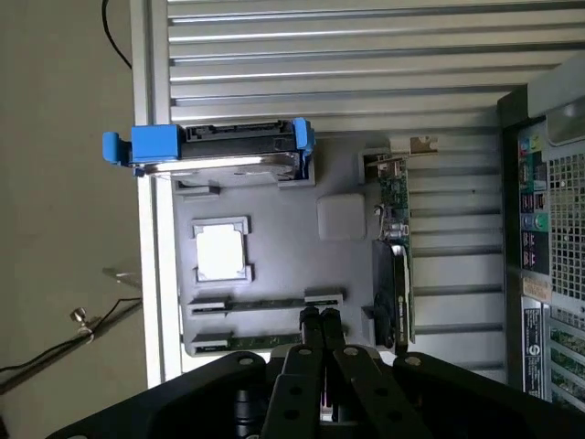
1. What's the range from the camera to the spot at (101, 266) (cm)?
124.5
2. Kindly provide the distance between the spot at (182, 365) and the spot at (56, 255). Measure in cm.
114.0
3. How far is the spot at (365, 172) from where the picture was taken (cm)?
31.7
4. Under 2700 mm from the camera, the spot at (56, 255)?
yes
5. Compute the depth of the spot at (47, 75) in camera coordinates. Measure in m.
1.248
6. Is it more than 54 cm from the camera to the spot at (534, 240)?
no
